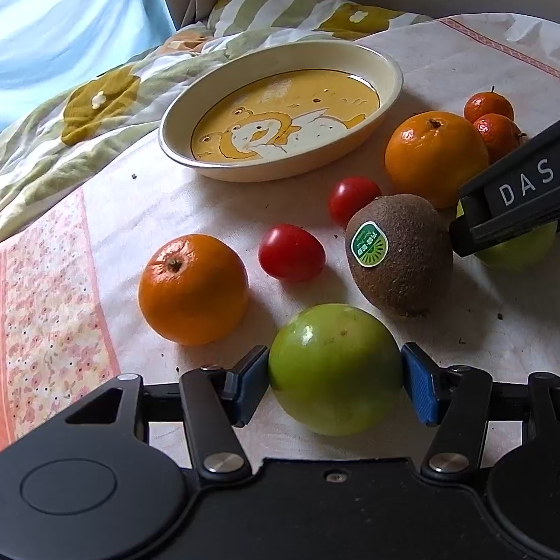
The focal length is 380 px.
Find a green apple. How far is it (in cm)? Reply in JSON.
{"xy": [335, 367], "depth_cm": 12.0}
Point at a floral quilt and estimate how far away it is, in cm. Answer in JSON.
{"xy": [62, 127], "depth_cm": 76.2}
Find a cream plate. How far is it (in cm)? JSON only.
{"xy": [281, 109], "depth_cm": 30.7}
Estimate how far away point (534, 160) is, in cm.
8.5
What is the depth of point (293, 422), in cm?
16.5
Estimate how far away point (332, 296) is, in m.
0.201
